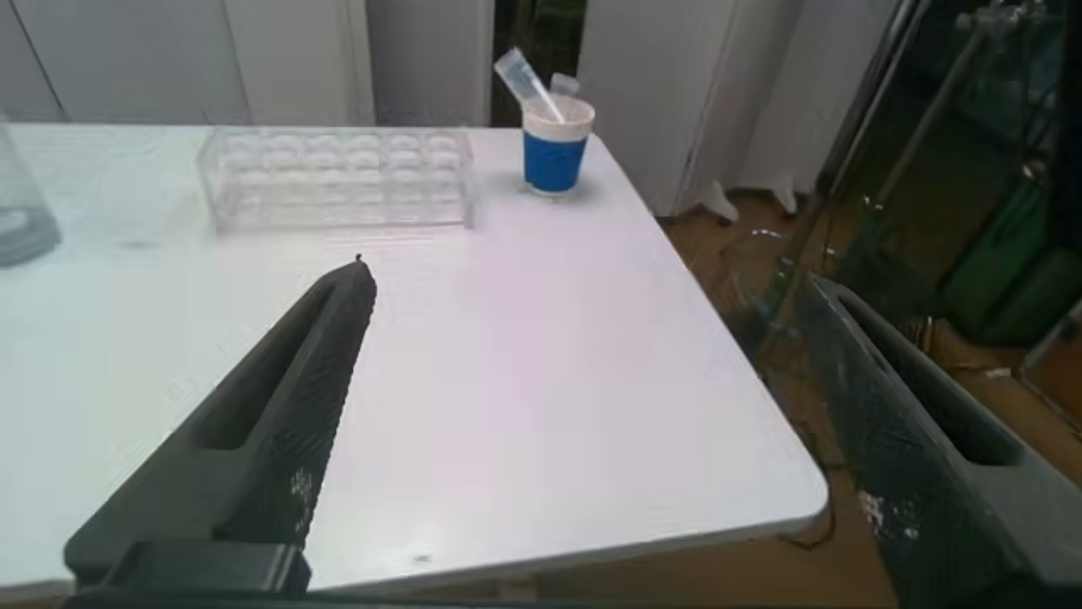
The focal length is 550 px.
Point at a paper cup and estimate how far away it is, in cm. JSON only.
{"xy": [553, 141], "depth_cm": 56.2}
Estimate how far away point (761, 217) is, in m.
2.028
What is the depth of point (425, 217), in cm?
55.1
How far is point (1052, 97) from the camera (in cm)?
117.0
